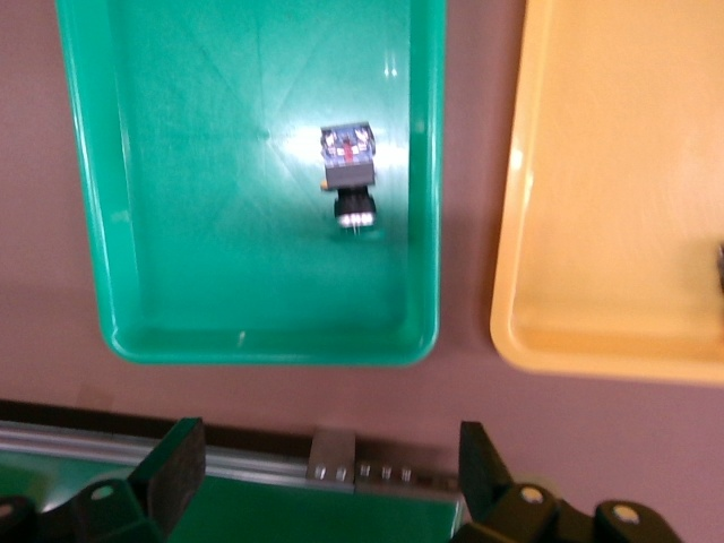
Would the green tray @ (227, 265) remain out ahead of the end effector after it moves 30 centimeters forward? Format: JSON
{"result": false}
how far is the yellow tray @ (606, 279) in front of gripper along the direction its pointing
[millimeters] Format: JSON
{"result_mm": 170}
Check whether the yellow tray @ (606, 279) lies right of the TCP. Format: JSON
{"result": true}
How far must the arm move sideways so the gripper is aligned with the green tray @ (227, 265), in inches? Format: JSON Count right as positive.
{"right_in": -3.7}
